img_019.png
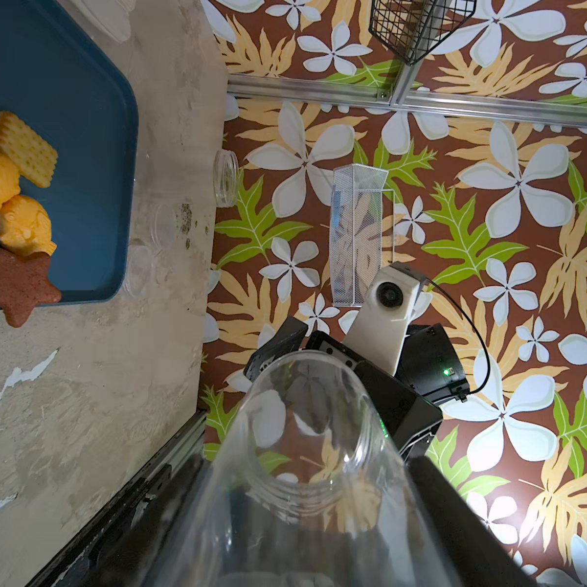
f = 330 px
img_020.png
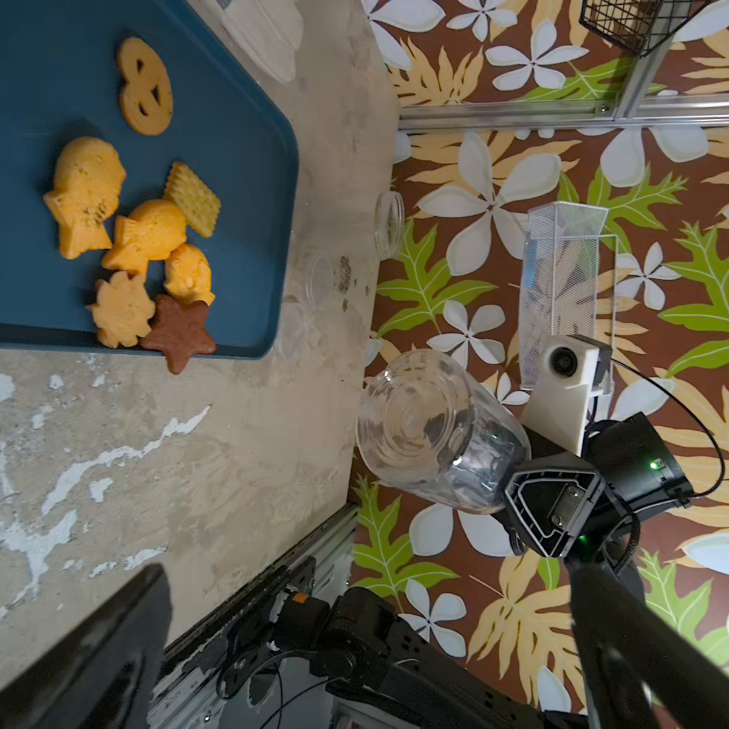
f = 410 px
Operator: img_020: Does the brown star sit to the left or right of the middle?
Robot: Left.
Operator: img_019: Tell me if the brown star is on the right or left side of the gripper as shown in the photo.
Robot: Left.
